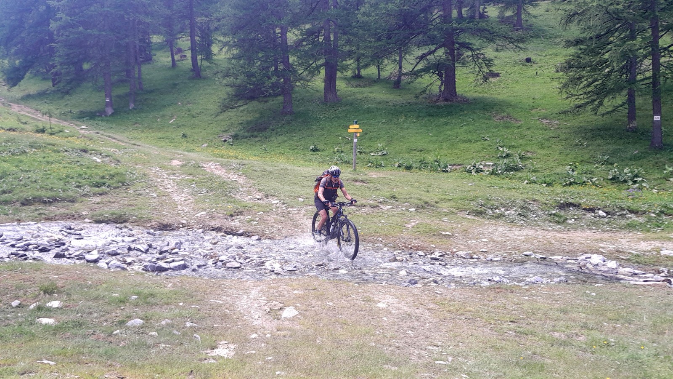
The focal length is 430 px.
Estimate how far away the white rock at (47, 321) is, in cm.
575.0
